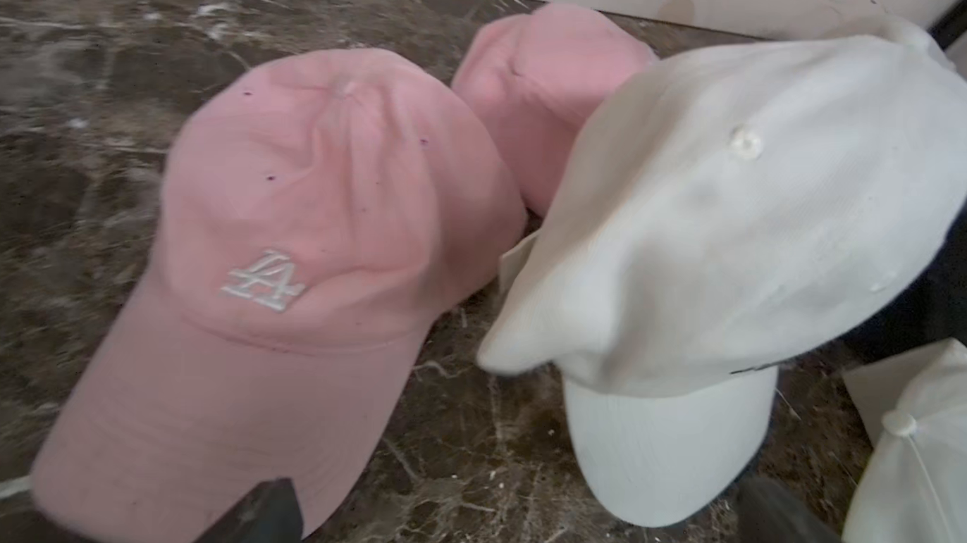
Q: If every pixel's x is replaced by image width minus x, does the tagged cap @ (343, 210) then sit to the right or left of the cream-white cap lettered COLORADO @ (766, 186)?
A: Right
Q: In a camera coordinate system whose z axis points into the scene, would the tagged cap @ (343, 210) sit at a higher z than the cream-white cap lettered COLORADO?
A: Yes
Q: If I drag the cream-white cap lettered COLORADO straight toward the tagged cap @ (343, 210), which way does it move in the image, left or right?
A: Left
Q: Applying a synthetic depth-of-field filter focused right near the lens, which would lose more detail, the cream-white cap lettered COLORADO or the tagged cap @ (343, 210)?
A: The tagged cap
